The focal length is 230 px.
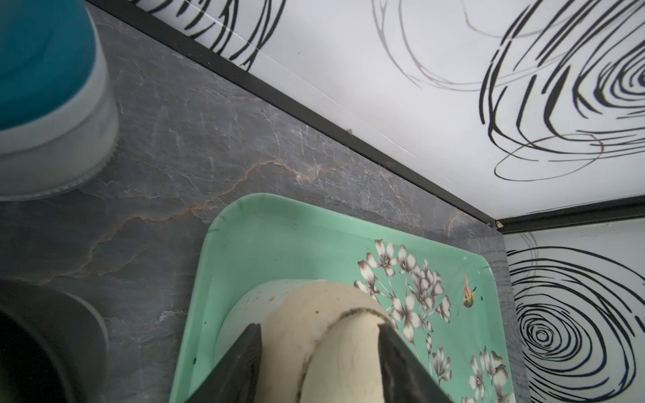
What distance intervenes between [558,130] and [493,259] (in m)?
0.25

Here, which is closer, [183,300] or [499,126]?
[183,300]

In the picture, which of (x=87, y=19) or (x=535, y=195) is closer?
(x=87, y=19)

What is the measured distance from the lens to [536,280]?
0.48 meters

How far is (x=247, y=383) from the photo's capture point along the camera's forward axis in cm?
7.8

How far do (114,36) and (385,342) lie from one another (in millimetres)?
247

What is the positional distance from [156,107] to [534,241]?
0.70 meters

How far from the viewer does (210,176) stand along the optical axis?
0.18 m

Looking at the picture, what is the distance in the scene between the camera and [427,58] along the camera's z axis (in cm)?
22.0

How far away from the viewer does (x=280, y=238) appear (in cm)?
19.5

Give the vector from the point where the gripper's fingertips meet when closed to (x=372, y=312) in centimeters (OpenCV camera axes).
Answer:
(2.5, -0.5, 0.9)

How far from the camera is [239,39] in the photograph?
0.715 ft

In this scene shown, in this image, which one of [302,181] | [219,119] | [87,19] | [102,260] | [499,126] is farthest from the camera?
[499,126]

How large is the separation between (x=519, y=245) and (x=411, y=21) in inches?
21.84

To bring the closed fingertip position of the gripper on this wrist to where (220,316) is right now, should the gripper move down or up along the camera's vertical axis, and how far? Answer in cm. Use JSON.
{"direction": "down", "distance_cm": 2.1}

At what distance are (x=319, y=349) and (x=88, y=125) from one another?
133mm

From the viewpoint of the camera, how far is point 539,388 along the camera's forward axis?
437 millimetres

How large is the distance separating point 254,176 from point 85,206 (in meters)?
0.11

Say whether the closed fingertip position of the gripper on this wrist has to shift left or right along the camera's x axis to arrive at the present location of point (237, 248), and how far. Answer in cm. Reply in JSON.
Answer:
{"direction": "left", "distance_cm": 6.3}

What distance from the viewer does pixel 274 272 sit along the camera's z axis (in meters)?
0.18

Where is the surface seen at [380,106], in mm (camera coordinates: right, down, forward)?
(73, -112, 275)

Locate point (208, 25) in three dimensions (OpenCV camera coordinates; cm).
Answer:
(-10.4, -15.5, 20.8)

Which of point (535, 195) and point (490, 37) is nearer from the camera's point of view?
point (490, 37)

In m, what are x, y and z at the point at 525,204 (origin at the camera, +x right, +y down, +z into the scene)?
(0.417, -0.001, 0.457)

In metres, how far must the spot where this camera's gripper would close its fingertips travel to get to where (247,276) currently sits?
0.10

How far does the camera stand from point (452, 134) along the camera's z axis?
0.30 m

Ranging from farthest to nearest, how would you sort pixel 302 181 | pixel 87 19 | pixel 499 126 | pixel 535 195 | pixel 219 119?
1. pixel 535 195
2. pixel 499 126
3. pixel 302 181
4. pixel 219 119
5. pixel 87 19
